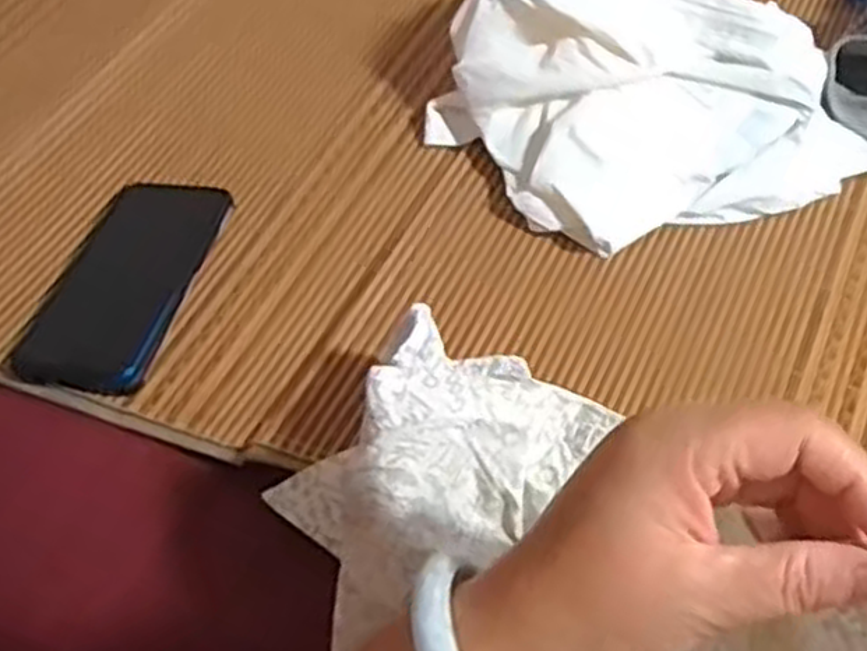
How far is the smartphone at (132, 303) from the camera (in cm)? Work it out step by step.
Edges: (169, 185), (66, 388)
Physical span across the line of sight ≈ 14.3 cm
Span in pixels = sqrt((169 - 66)^2 + (388 - 185)^2) = 228 px
Focal length ≈ 1000 px
Depth = focal length * physical span / span in pixels = 1000 * 14.3 / 228 = 62.7 cm
